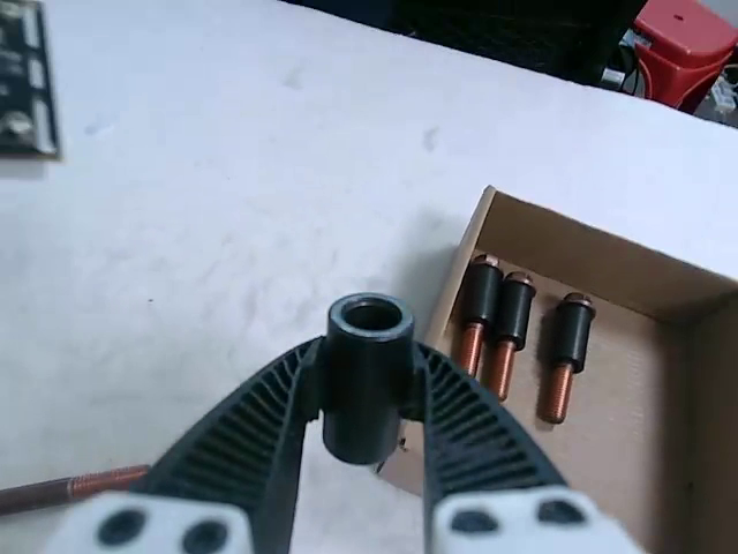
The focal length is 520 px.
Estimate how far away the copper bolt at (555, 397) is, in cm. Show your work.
Actual size ≈ 3.1 cm
Edges: (551, 422), (563, 363)
Size in pixels = sqrt((563 - 551)^2 + (422 - 363)^2) = 60 px
Distance = focal length * actual size / size in pixels = 520 * 3.1 / 60 = 26.9 cm
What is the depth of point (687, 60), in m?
1.12
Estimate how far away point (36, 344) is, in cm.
24.4
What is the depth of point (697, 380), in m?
0.28
